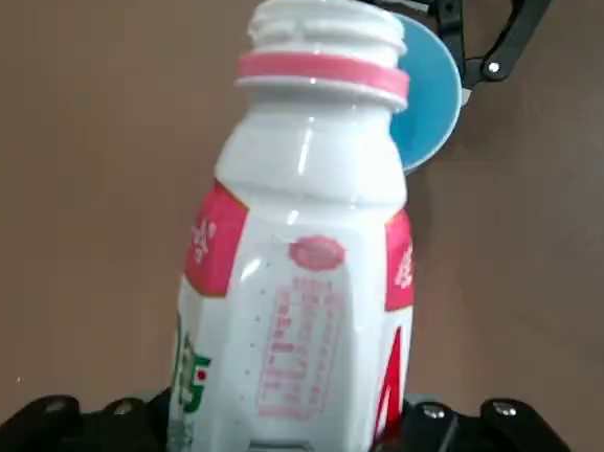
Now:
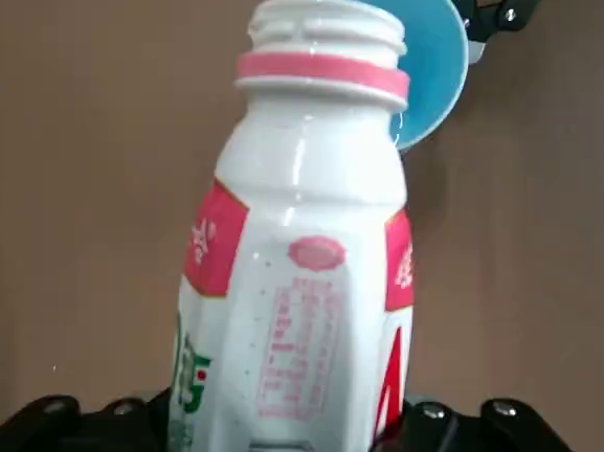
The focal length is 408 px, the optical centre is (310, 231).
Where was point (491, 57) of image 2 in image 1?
[475, 104]
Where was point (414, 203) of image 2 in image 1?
hidden
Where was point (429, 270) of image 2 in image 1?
hidden
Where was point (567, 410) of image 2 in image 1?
hidden
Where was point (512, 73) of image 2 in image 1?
[492, 122]
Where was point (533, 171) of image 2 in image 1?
[510, 210]
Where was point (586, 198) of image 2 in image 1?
[558, 237]
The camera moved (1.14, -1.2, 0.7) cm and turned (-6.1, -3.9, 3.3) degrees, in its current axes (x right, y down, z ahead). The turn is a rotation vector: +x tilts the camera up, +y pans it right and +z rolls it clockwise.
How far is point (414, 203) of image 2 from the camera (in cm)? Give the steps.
Same point in image 1: hidden, so can't triangulate
Depth ≈ 23.3 cm
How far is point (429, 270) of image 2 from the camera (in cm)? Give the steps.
Same point in image 1: hidden, so can't triangulate
Depth ≈ 23.0 cm
